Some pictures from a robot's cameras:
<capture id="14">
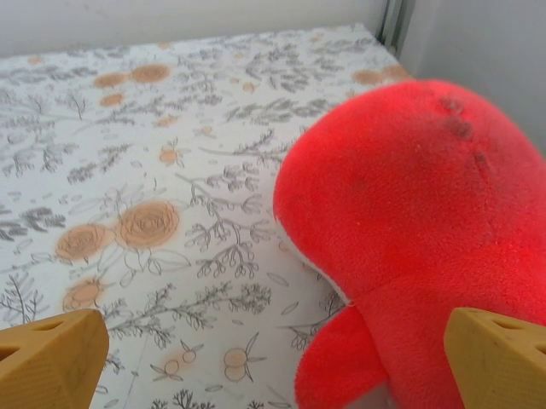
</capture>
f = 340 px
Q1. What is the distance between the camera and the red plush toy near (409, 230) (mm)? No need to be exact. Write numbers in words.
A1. one hundred twenty-seven millimetres

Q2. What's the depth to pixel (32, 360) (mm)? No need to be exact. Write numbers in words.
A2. sixty-eight millimetres

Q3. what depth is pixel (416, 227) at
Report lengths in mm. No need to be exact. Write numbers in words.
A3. one hundred twenty-six millimetres

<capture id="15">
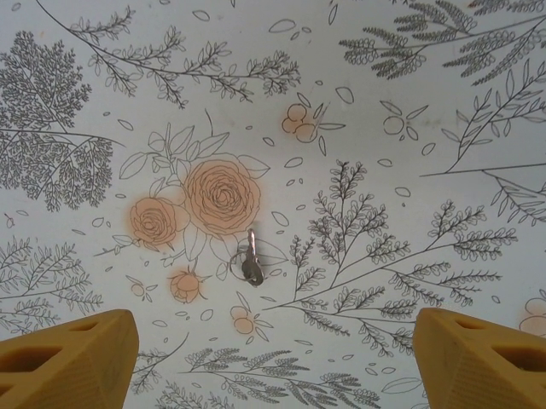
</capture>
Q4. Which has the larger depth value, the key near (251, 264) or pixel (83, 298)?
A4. pixel (83, 298)

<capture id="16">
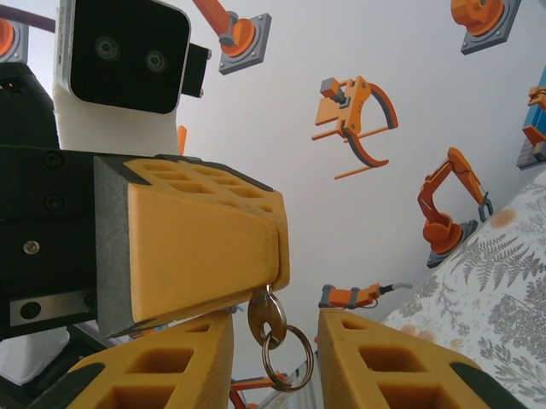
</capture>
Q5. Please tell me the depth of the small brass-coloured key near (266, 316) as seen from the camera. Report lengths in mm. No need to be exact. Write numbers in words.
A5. eighty-nine millimetres

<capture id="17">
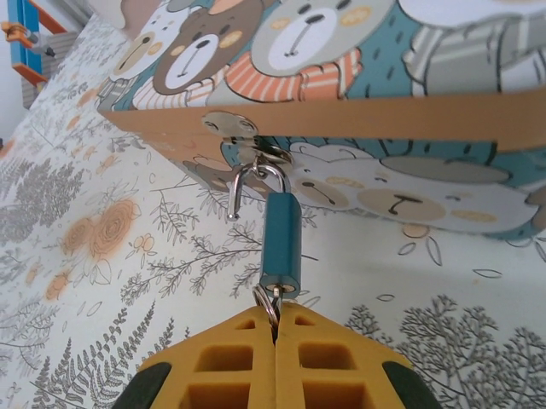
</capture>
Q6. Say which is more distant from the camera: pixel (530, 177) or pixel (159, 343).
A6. pixel (159, 343)

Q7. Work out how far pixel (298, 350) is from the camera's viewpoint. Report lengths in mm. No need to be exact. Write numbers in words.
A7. sixty-nine millimetres

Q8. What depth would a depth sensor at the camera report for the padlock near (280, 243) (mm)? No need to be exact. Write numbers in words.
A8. ninety millimetres

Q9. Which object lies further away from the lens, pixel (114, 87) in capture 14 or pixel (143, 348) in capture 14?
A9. pixel (114, 87) in capture 14

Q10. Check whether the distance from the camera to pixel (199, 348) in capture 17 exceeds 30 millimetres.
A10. yes

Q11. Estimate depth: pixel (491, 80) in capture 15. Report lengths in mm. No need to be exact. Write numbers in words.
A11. one hundred thirty millimetres

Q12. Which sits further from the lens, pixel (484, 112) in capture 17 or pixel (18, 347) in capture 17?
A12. pixel (18, 347) in capture 17

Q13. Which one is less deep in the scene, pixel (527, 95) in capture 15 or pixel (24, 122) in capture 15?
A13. pixel (527, 95) in capture 15

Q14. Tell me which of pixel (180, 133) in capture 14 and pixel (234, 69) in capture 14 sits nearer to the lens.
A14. pixel (180, 133) in capture 14

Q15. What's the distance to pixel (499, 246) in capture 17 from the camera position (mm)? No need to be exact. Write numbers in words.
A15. one hundred nine millimetres

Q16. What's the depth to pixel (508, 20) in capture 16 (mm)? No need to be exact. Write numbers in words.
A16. five hundred sixty-seven millimetres

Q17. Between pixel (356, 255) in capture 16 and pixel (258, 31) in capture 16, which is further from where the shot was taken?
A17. pixel (356, 255) in capture 16

